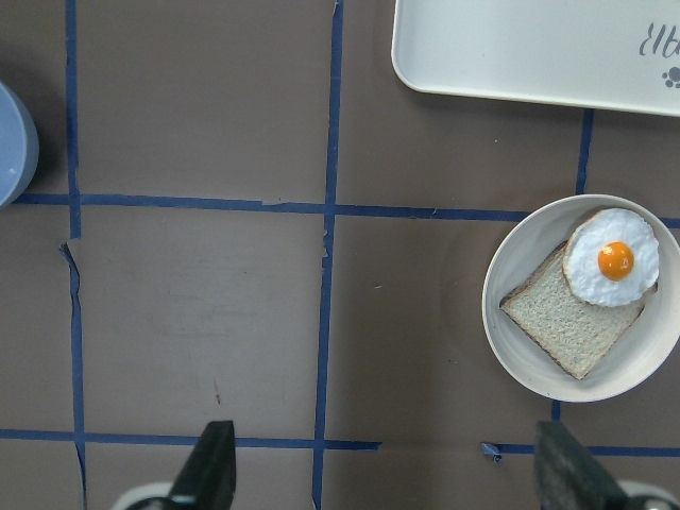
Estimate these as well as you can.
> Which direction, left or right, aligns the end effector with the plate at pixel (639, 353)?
Right.
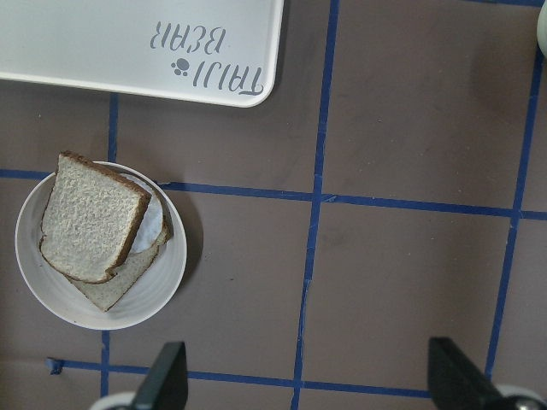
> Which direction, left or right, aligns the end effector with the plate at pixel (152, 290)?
Left.
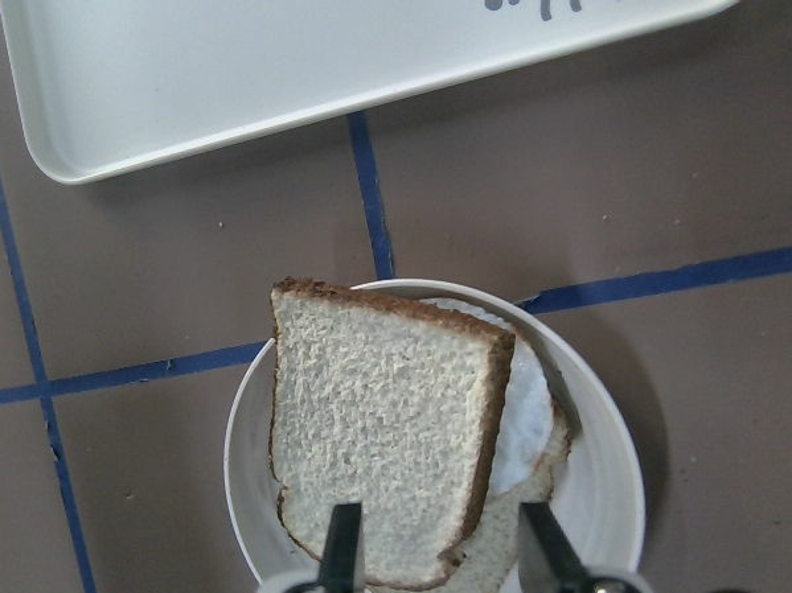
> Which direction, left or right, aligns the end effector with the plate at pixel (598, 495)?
Right.
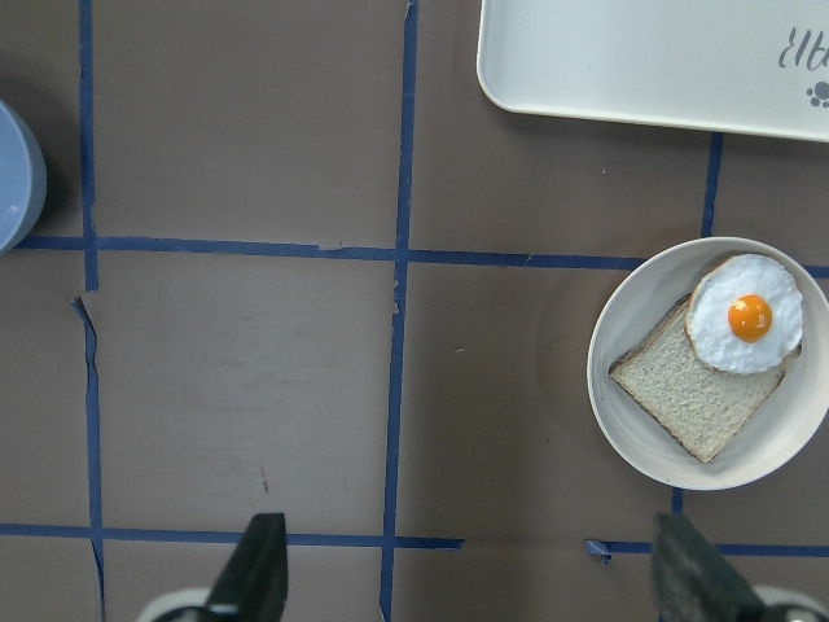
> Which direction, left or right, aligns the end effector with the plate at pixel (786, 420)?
Right.
